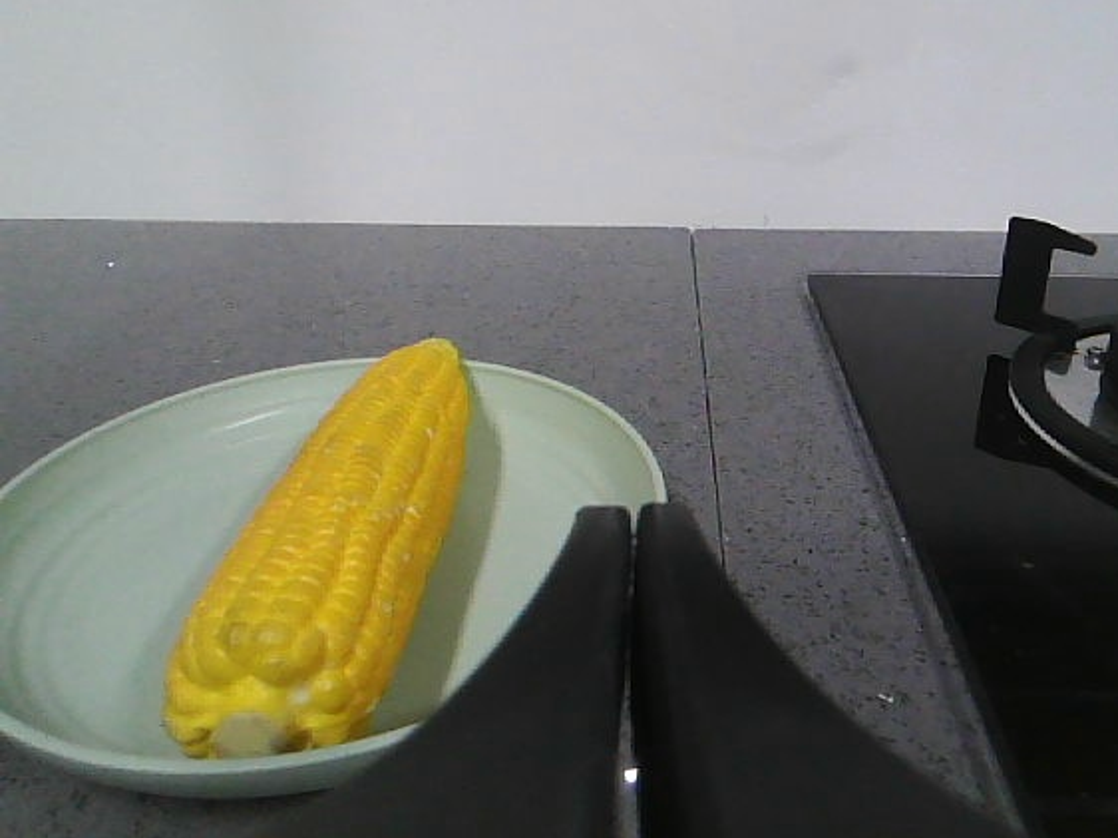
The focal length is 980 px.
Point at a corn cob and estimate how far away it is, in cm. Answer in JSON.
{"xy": [293, 635], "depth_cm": 21.9}
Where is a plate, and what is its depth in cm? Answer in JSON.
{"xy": [116, 526], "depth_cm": 30.7}
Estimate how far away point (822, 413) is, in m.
0.405
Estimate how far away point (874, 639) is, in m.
0.277
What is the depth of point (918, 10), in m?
0.591
